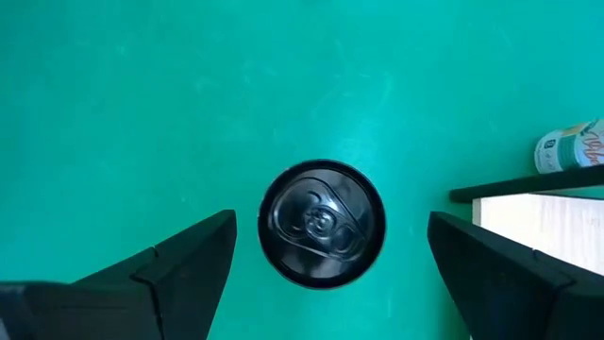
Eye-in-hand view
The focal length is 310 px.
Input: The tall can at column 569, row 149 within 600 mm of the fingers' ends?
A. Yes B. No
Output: A
